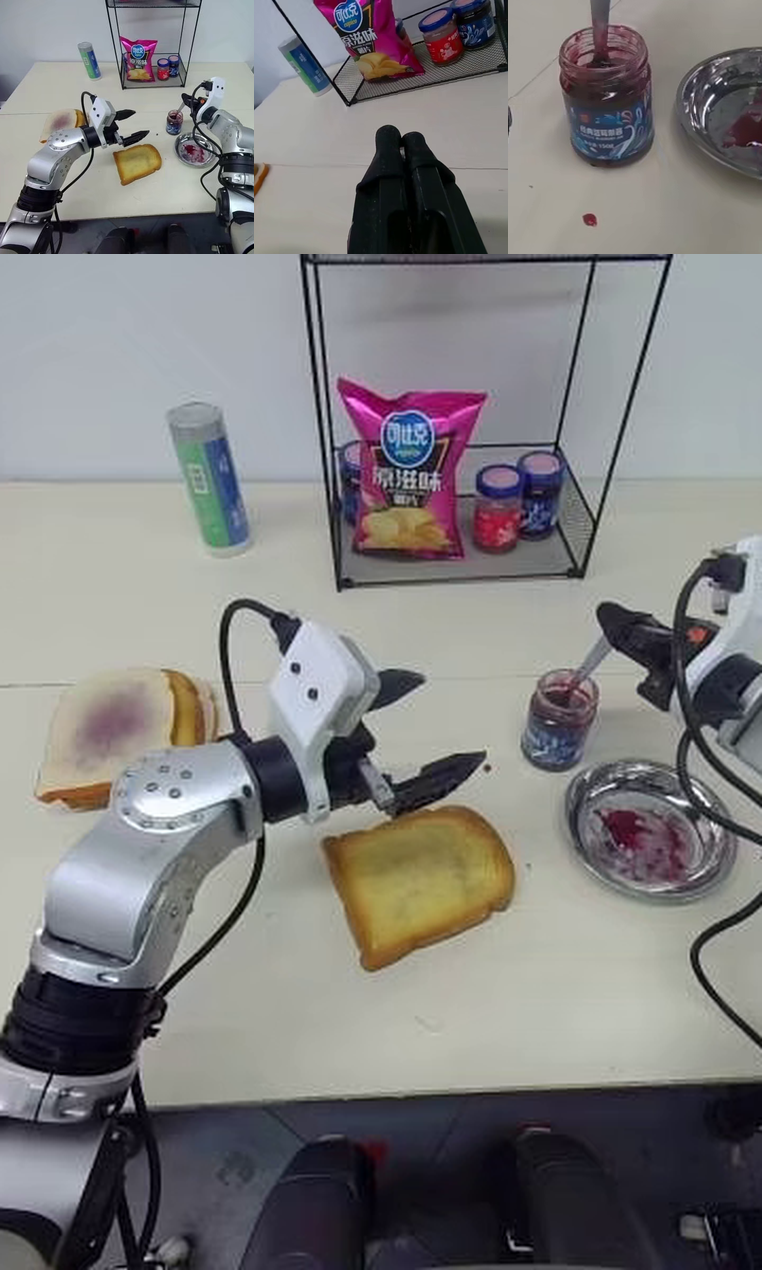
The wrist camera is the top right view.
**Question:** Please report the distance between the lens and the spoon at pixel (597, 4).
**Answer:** 9.4 inches

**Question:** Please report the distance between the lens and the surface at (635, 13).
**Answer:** 17.3 inches

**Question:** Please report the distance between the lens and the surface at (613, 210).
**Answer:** 10.3 inches

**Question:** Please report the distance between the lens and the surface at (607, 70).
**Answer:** 9.2 inches

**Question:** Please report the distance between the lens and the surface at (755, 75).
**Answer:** 13.1 inches

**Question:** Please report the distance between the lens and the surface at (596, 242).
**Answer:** 9.7 inches

